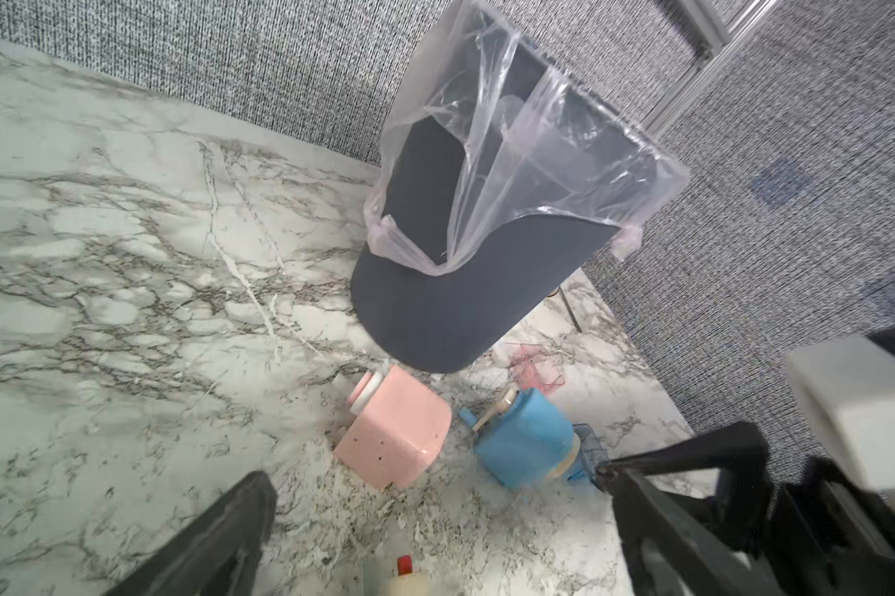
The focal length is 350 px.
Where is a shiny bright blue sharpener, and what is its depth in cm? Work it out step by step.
Position in the image: (528, 442)
Edges: (478, 457), (564, 417)
Apparent span = sqrt((564 - 478)^2 + (457 - 417)^2) = 95 px
Real span ≈ 9.1 cm
Depth = focal length * real span / apparent span = 350 * 9.1 / 95 = 33.5 cm
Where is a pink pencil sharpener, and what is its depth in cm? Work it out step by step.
Position in the image: (389, 446)
Edges: (358, 473), (423, 385)
Apparent span = sqrt((423 - 358)^2 + (473 - 385)^2) = 109 px
Real span ≈ 8.1 cm
Depth = focal length * real span / apparent span = 350 * 8.1 / 109 = 26.0 cm
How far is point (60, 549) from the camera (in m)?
0.181
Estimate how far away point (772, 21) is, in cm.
63.0
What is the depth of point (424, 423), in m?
0.254
